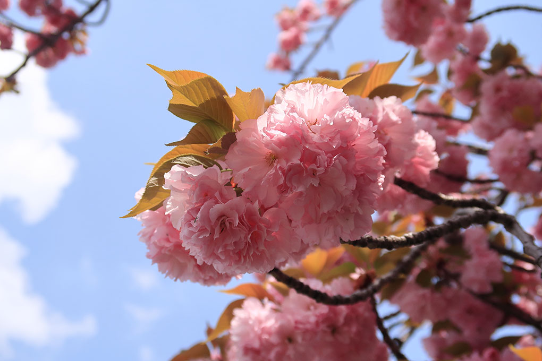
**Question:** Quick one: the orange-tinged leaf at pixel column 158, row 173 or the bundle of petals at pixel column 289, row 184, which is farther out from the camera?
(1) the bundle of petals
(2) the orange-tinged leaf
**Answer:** (2)

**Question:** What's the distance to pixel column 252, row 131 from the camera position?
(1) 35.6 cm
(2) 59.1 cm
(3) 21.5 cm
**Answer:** (3)

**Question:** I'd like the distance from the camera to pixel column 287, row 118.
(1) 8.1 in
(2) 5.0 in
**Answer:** (1)

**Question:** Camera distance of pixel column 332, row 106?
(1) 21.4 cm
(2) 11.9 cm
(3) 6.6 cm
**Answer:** (1)

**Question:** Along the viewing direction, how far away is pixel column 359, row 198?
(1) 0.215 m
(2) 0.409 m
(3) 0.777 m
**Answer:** (1)

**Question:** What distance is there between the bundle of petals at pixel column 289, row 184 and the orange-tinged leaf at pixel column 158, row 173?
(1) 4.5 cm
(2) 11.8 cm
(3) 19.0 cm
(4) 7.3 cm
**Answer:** (4)

